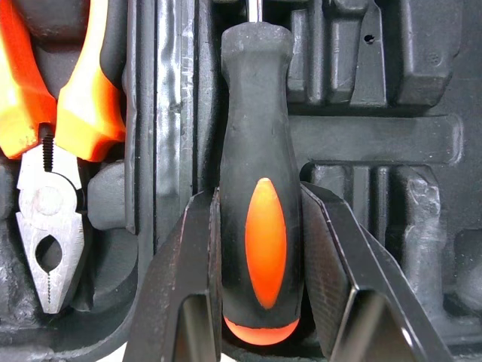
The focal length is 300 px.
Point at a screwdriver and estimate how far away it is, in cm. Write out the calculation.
Pixel: (256, 143)
Edge pixels: (254, 22), (264, 344)
Size in the image = sqrt((264 - 254)^2 + (344 - 22)^2) = 322 px
Actual size ≈ 9.1 cm
Depth = focal length * actual size / size in the image = 300 * 9.1 / 322 = 8.5 cm
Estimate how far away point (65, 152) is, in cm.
10.9
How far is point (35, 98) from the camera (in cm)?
11.1
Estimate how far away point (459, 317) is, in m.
0.100
